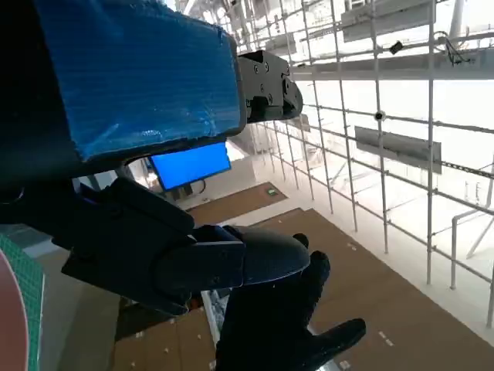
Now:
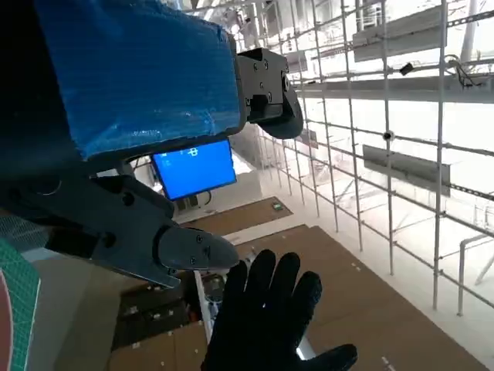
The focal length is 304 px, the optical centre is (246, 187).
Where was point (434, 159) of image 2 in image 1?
[426, 138]
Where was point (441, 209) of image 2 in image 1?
[433, 187]
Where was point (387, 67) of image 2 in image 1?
[376, 46]
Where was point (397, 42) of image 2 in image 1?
[386, 20]
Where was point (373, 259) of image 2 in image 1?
[367, 238]
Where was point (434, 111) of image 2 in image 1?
[425, 89]
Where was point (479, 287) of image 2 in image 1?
[471, 260]
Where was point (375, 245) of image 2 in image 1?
[369, 225]
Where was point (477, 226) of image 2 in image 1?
[468, 202]
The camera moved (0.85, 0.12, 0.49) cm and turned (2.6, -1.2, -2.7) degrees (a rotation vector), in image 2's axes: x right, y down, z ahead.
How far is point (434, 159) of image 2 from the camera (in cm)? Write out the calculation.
In image 1: (426, 138)
Lens distortion: small
Without the rotation = (426, 138) rotated by (-2.6, 1.2, 2.7) degrees = (435, 160)
Disparity in x = 435 − 434 = 1 px, too small to triangulate
Depth by eye ≈ 262.8 cm
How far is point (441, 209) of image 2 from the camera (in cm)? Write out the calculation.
In image 1: (433, 187)
Lens distortion: small
Without the rotation = (433, 187) rotated by (-2.6, 1.2, 2.7) degrees = (442, 210)
Disparity in x = 442 − 441 = 1 px, too small to triangulate
Depth by eye ≈ 271.5 cm
